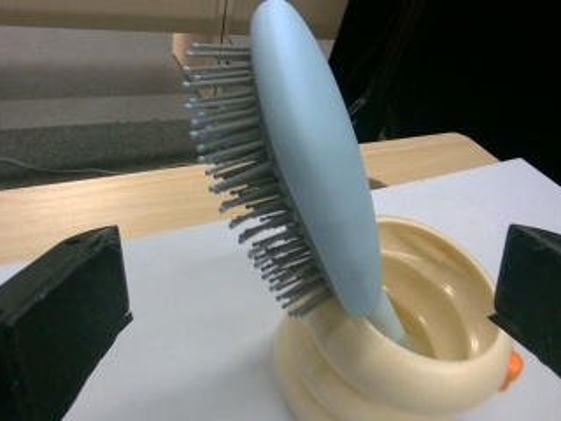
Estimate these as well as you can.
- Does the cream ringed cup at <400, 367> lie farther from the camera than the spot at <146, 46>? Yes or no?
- No
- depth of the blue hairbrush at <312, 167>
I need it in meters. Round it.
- 0.10 meters
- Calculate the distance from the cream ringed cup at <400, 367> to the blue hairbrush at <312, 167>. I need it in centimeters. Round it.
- 10 centimeters
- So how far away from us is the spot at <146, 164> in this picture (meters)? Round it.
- 1.37 meters
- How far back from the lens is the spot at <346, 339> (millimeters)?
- 158 millimeters
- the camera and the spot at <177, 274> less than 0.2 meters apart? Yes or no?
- No
